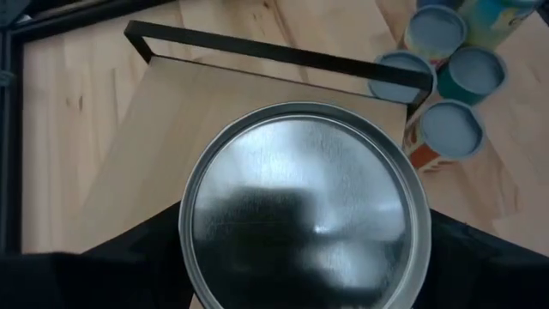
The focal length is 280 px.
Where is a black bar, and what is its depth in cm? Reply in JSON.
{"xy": [366, 69], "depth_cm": 16.3}
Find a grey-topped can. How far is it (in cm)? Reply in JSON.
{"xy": [401, 59], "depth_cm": 28.1}
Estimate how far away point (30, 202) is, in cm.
34.4
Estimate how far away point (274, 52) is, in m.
0.170
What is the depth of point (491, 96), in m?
0.344
